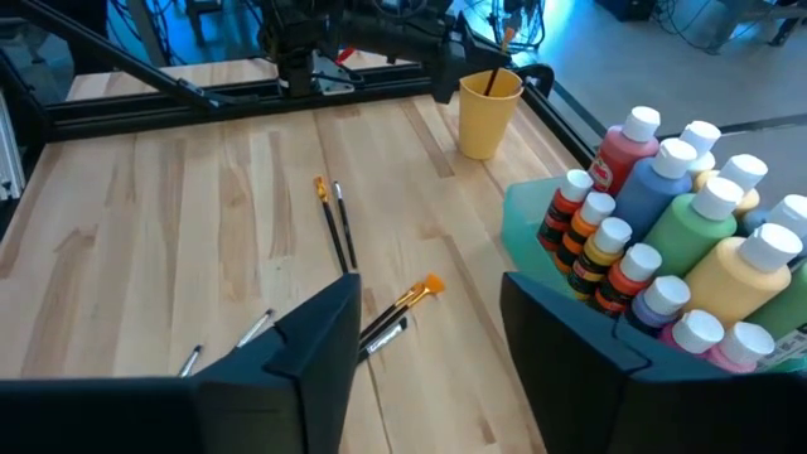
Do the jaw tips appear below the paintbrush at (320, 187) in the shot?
yes
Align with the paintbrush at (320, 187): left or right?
left
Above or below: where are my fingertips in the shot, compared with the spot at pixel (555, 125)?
below
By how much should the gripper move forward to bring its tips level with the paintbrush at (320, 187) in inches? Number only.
16
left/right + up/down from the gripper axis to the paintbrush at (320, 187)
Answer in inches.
4 left, 3 down
